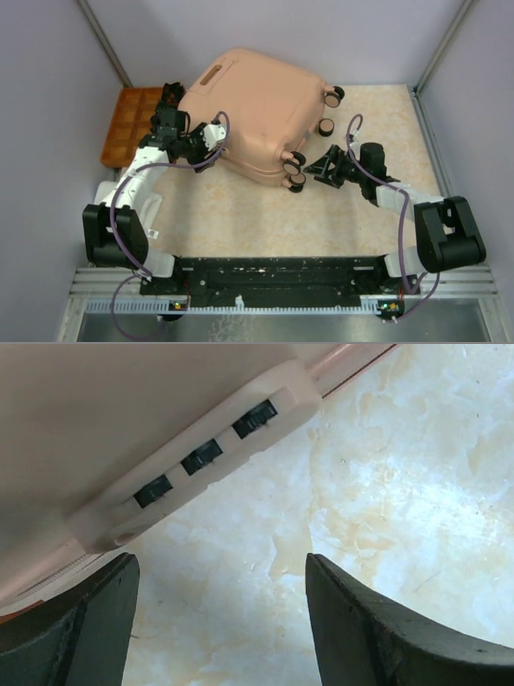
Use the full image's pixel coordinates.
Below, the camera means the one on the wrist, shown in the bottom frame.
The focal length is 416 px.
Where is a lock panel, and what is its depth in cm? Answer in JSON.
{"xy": [205, 459], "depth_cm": 10.3}
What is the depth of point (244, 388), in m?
0.10
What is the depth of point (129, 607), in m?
0.14
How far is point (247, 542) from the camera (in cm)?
27.8
